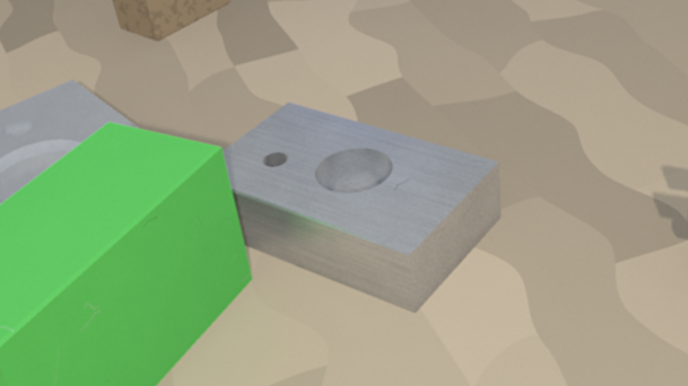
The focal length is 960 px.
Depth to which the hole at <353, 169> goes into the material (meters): 0.011
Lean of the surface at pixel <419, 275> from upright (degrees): 0
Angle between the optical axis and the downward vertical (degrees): 55
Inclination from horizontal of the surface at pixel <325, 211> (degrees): 0
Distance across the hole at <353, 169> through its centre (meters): 0.021
